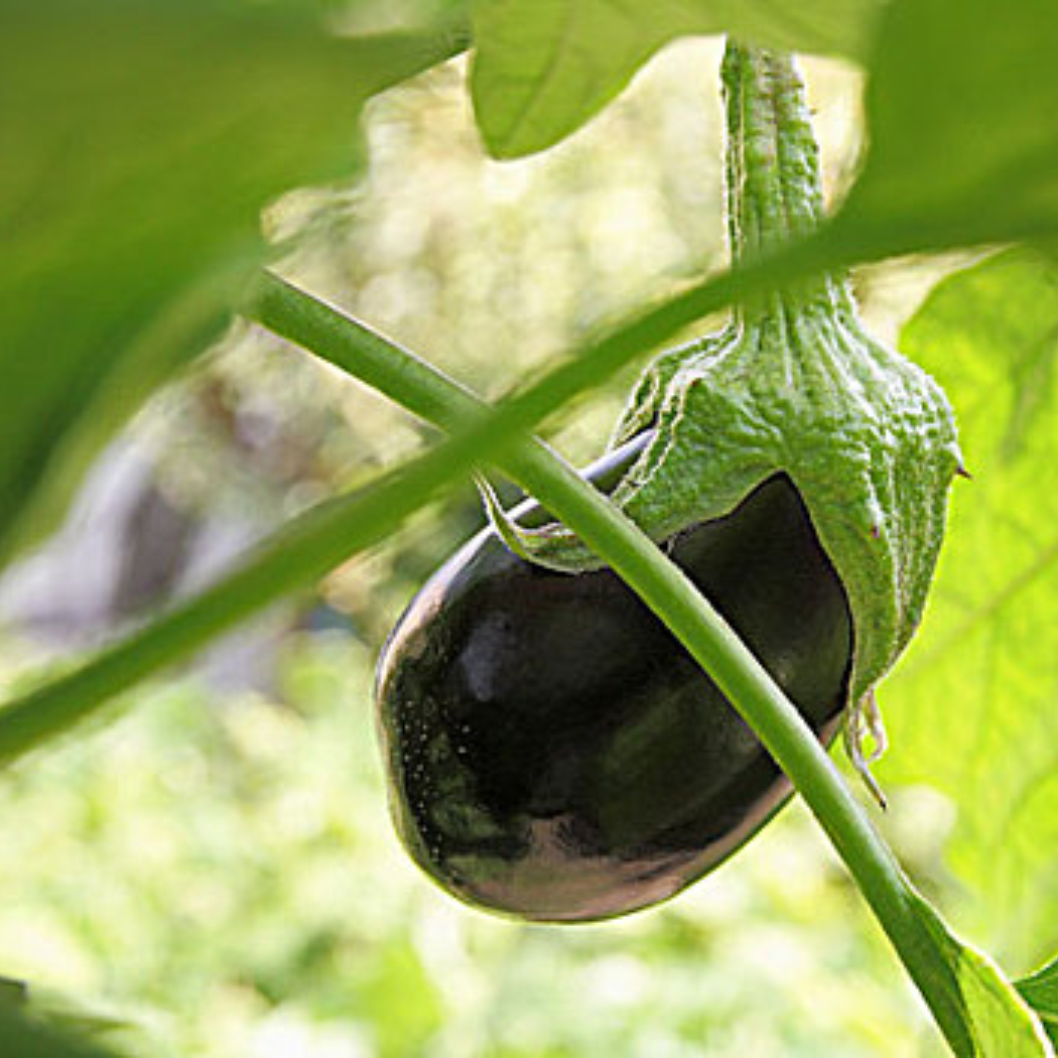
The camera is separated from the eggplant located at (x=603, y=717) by 490 mm.
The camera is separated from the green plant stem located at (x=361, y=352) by 430 mm.
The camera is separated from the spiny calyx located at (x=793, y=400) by 494 mm.
